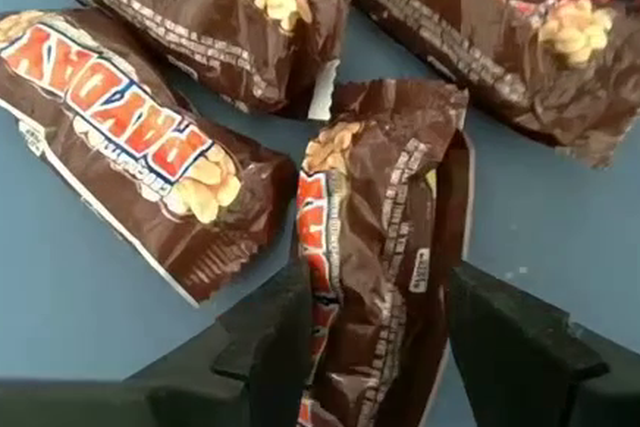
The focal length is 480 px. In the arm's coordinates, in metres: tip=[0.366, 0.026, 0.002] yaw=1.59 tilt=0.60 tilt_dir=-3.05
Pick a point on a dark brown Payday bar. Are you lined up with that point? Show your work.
Dark brown Payday bar: pixel (182, 182)
Where the gripper would land if lowered straight down: (379, 289)
Error right in the picture ≈ -0.042 m
Error up in the picture ≈ 0.021 m
Picture right, in the arm's axes = (cos(yaw), sin(yaw)) = (cos(1.59), sin(1.59)) = (-0.019, 1.000)
Picture up, in the arm's axes = (-sin(yaw), cos(yaw)) = (-1.000, -0.019)
Move = error right × picture right + error up × picture up = -0.042 × (-0.019, 1.000) + 0.021 × (-1.000, -0.019) = (-0.020, -0.042) m
Goal = tip + move = (0.366, 0.026) + (-0.020, -0.042) = (0.346, -0.016) m
Length of the move = √((-0.020)² + (-0.042)²) = 0.047 m
Lined up (within 0.02 m)? 0.047 ≥ 0.02, so no
